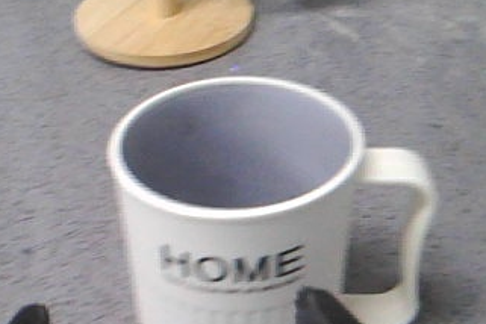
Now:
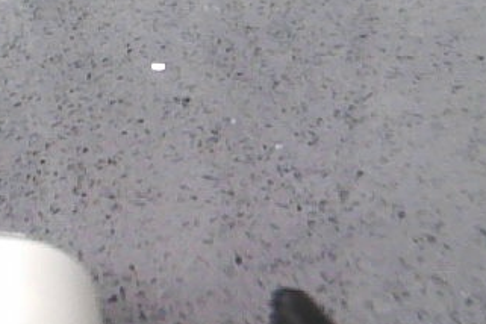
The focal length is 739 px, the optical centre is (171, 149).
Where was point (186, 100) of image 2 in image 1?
[438, 126]
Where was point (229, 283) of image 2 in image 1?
[460, 219]
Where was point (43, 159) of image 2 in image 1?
hidden
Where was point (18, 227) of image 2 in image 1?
hidden
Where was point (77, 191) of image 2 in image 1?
hidden
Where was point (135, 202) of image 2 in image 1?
hidden
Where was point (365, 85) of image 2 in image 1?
out of view
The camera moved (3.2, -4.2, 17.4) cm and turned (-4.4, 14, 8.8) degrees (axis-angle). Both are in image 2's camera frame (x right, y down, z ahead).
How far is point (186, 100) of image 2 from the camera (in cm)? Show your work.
Same point in image 1: (438, 126)
Lens distortion: small
Without the rotation = (438, 126) rotated by (4.4, -14, -8.8) degrees = (238, 46)
Parallax in y = 46 - 100 = -54 px
Pixels from centre = 46 - 149 = -103 px
Depth = (focal length * move down - pixels from centre * move ahead) / parallax = (739 * (-4.2) - (-103) * 17.4) / (-54) = (-3103.8 - (-1792.2)) / (-54) = -1311.6 / (-54) = 24.3 cm
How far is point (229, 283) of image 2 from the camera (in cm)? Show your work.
Same point in image 1: (460, 219)
Lens distortion: small
Without the rotation = (460, 219) rotated by (4.4, -14, -8.8) degrees = (269, 131)
Parallax in y = 131 - 283 = -152 px
Pixels from centre = 131 - 149 = -18 px
Depth = (focal length * move down - pixels from centre * move ahead) / parallax = (739 * (-4.2) - (-18) * 17.4) / (-152) = (-3103.8 - (-313.2)) / (-152) = -2790.6 / (-152) = 18.4 cm
